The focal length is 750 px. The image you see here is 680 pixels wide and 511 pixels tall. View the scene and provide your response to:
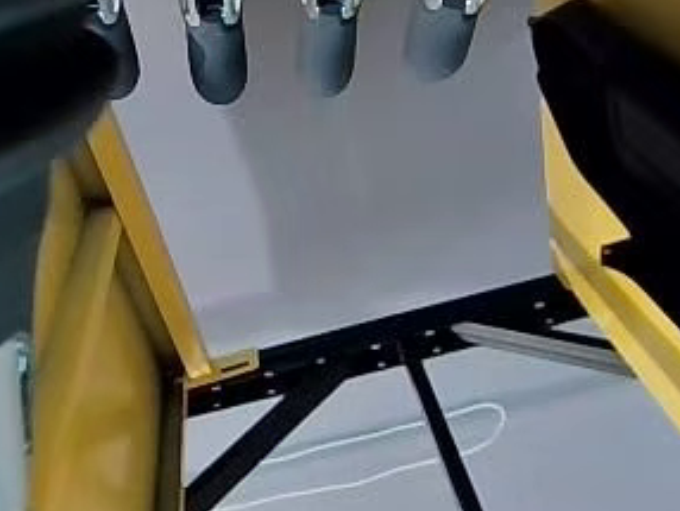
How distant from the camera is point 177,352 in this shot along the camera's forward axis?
700 mm

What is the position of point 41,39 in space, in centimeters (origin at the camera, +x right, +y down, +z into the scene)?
(-2.4, -1.7, 5.8)

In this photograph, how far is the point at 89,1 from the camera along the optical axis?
0.063 meters

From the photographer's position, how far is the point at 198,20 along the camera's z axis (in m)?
0.167

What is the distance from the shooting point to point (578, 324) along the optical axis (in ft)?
2.365

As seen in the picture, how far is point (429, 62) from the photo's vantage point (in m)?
0.179

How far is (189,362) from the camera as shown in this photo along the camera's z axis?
2.327 feet

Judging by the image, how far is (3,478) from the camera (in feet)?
0.244

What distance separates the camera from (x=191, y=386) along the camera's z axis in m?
0.726

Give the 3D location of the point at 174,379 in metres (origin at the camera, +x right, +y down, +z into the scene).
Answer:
(-0.158, 0.117, 0.710)

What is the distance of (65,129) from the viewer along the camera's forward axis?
2.35 inches
